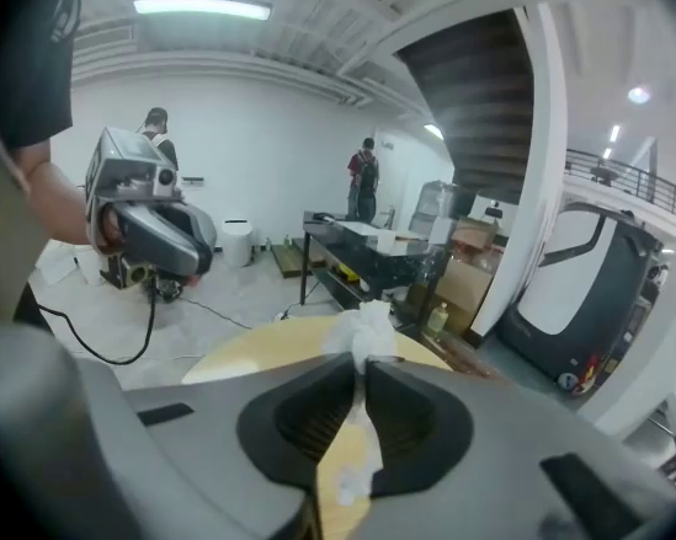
ok so the surface at column 208, row 123 and the surface at column 342, row 186, which one is further away from the camera in this shot
The surface at column 342, row 186.
If you measured from the camera, how much farther would the surface at column 435, row 131 be than the surface at column 217, row 345?
Roughly 5.1 ft farther from the camera.
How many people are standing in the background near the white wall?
Two people are standing in the background near the white wall.
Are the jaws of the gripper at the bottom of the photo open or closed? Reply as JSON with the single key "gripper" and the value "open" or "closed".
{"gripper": "closed"}
Verify: the black workbench @ column 370, row 251 has smaller depth from the camera than the surface at column 452, row 217.
yes
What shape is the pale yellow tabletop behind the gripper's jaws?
The pale yellow tabletop is round.
Guess how far the table @ column 260, row 349 is from the lens.
It's about 1.3 ft away.
